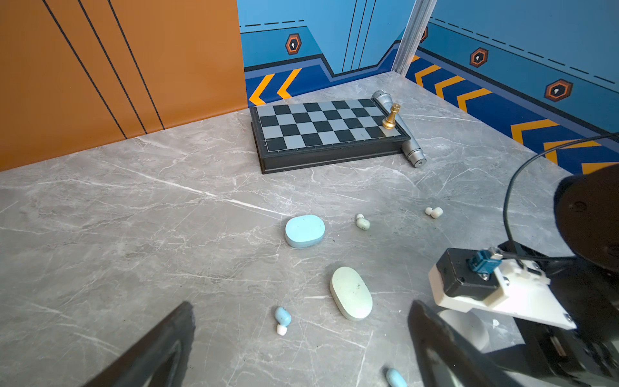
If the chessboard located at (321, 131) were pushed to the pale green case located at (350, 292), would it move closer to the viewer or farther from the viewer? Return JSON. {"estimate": "closer"}
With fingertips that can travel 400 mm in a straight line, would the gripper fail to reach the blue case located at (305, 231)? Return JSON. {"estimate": false}
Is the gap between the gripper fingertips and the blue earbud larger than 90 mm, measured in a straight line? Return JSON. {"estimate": true}
